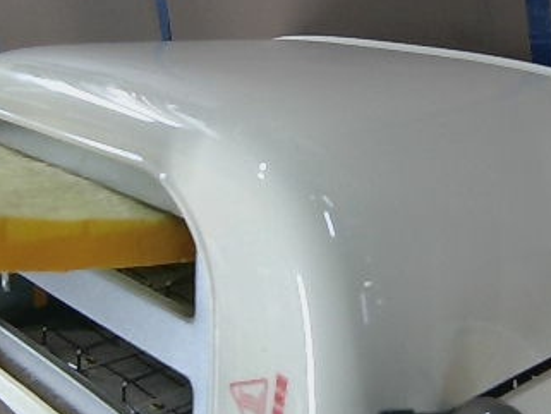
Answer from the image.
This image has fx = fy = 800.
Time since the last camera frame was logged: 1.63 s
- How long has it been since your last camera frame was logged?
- 1.63 s
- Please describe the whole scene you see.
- I see a close-up of a glossy, pale appliance with rounded edges that looks like a toaster. A slab with a cream top and a yellow-orange side sits in an opening on the left, with dark wire grilles below it. The background is a dull brown-grey with bits of blue at the top.
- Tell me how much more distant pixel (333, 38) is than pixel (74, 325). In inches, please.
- The difference in camera distance, pixel (333, 38) minus pixel (74, 325), is 1.8 in.
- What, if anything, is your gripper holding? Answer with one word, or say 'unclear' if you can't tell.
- Unclear
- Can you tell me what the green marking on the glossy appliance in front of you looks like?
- The marking is red rather than green, and it includes a triangle-like outline.
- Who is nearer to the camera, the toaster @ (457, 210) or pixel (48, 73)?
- In this photo, of the toaster @ (457, 210) and pixel (48, 73), the one closer to the camera is the toaster @ (457, 210).
